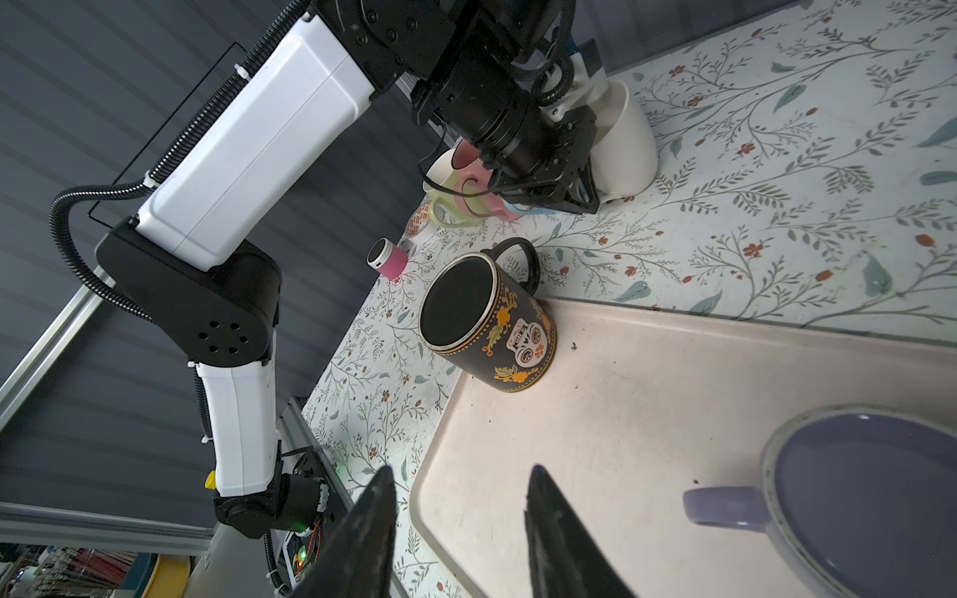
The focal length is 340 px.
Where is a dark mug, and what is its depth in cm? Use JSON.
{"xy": [486, 327], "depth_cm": 29.0}
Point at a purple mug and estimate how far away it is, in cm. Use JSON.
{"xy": [852, 505], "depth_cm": 13.3}
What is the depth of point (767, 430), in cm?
22.0
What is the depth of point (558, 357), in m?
0.351
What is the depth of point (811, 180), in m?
0.277
